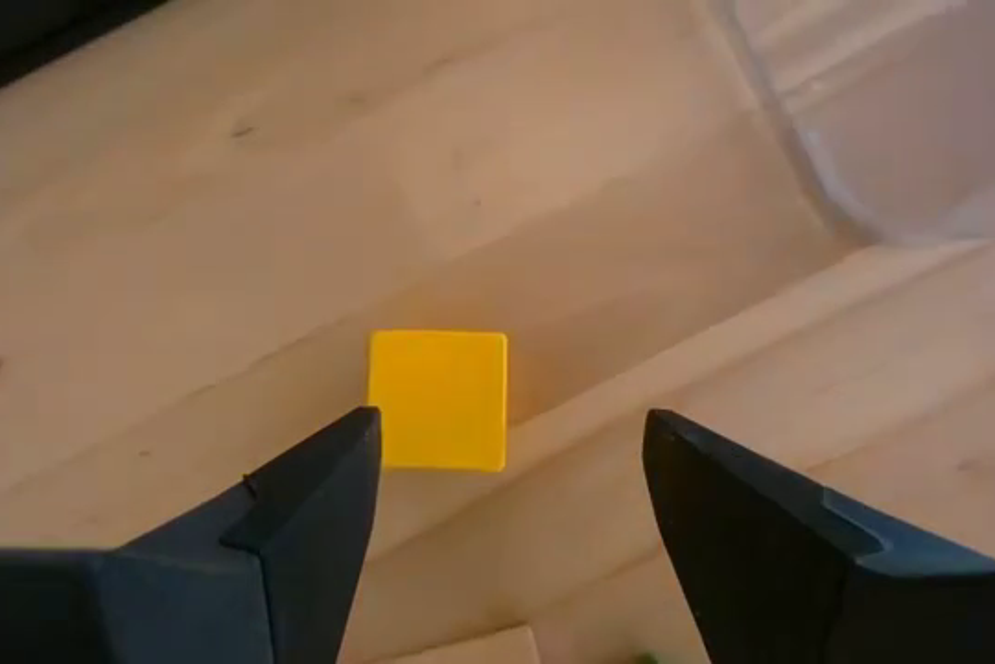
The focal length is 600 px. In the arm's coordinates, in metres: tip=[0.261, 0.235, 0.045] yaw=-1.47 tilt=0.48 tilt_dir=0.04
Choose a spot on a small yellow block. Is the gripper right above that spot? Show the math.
Small yellow block: pixel (437, 369)
Going straight down, the gripper lands at: (498, 437)
Offset right in the image ≈ -0.014 m
Offset up in the image ≈ 0.014 m
Image right, in the arm's axes = (cos(yaw), sin(yaw)) = (cos(-1.47), sin(-1.47)) = (0.101, -0.995)
Image up, in the arm's axes = (-sin(yaw), cos(yaw)) = (0.995, 0.101)
Move = offset right * image right + offset up * image up = -0.014 * (0.101, -0.995) + 0.014 * (0.995, 0.101) = (0.013, 0.015) m
Goal = tip + move = (0.261, 0.235) + (0.013, 0.015) = (0.274, 0.250) m
Distance to move = sqrt(0.013^2 + 0.015^2) = 0.01985 m
Lined up (within 0.02 m)? 0.01985 < 0.02, so yes
